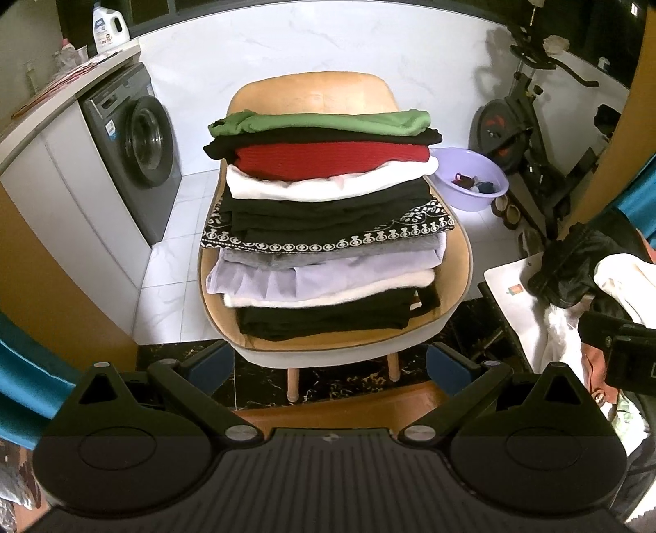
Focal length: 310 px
Query: Can you tell how far the lilac basin near 471,178 is from the camera? Give it in metres. Answer in JSON.
Result: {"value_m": 1.582}
Query: What is the distance between the camera and the green garment near 320,122? Give it in metres. Answer in JSON.
Result: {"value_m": 0.444}
Query: Depth of the washing machine near 135,151 from the viewer? Give it in metres. Answer in JSON.
Result: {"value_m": 1.070}
Query: Am I right that the surface at 282,163 is closer to the camera than the surface at 206,138, or not? Answer in JSON.
Result: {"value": true}
Query: Find the depth of the black garment near 574,262. Give it in metres. Answer in JSON.
Result: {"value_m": 0.479}
Query: What's the depth of the surface at 206,161 in this frame? Give it in metres. Answer in JSON.
Result: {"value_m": 1.676}
Query: Could you figure out which of the tan chair near 461,262 and the exercise bike near 529,122 is farther away? Answer in JSON.
Result: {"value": "exercise bike"}
Query: How far does the surface at 426,318 lie from the point of view of this shot? Give it in metres. Answer in JSON.
Result: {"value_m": 0.614}
